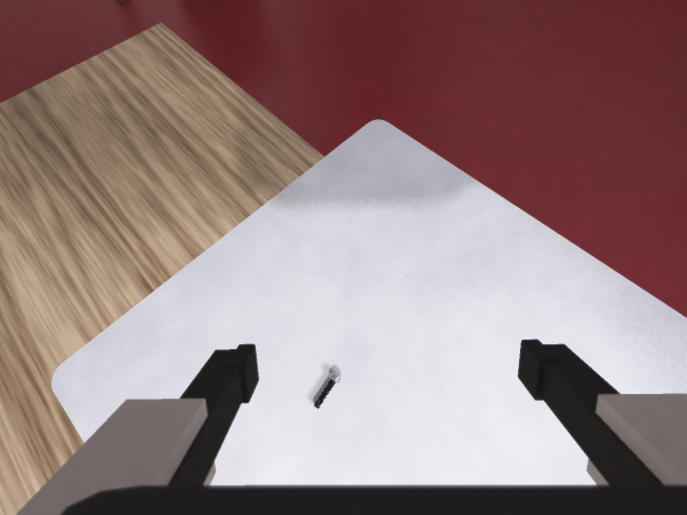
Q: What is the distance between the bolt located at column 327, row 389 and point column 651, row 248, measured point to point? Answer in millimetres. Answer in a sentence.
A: Measured in 3D, the distance from the bolt located at column 327, row 389 to point column 651, row 248 is 1497 millimeters.
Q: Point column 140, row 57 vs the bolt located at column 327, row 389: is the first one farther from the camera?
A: Yep.
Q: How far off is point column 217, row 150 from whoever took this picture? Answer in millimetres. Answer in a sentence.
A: From the lens, point column 217, row 150 is about 414 millimeters away.
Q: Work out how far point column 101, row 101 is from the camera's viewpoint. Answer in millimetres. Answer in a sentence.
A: Point column 101, row 101 appears at a camera distance of 456 millimeters.
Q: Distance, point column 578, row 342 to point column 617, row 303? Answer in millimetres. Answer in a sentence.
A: In the real scene, point column 578, row 342 and point column 617, row 303 are separated by 54 millimeters, point to point.
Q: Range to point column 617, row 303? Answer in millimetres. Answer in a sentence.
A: The range from the camera to point column 617, row 303 is 319 millimeters.
